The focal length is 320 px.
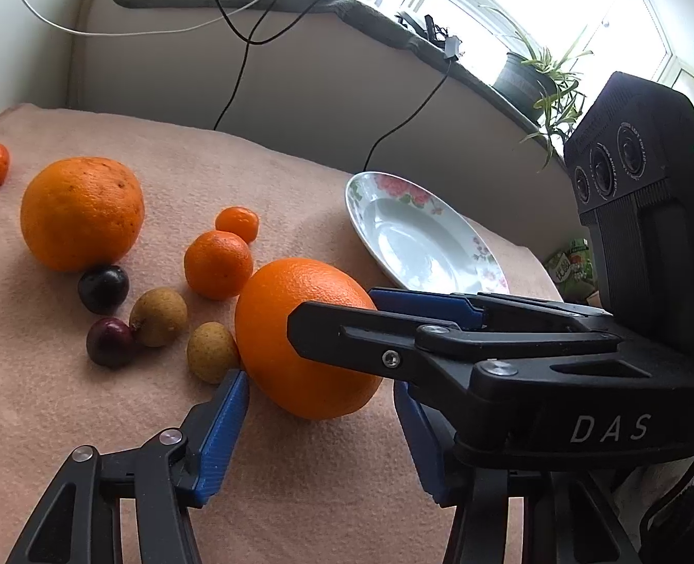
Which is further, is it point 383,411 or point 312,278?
point 383,411

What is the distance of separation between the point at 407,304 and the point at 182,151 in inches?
8.90

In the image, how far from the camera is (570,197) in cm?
64.3

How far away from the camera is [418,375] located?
74 millimetres

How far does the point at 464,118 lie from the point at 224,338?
509 millimetres

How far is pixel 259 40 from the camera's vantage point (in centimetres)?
30.9

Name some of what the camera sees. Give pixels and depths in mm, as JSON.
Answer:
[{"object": "flowered white plate", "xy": [365, 187], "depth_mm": 275}, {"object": "potted plant", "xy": [535, 79], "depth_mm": 451}, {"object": "large orange", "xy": [269, 336], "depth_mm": 116}]

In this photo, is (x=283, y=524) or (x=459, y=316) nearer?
(x=283, y=524)

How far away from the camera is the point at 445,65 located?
37.9 cm

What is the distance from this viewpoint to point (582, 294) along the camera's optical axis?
0.770 meters

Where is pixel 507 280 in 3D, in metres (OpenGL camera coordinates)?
(0.210, 0.003, -0.377)

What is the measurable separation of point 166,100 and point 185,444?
45.2cm

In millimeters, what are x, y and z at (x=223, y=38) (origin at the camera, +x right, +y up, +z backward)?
(-150, 315, -295)

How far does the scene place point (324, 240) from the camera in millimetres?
242

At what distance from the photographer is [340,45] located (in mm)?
339

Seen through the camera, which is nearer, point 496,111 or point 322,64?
point 322,64

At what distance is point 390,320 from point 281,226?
0.159m

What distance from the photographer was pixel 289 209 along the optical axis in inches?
9.64
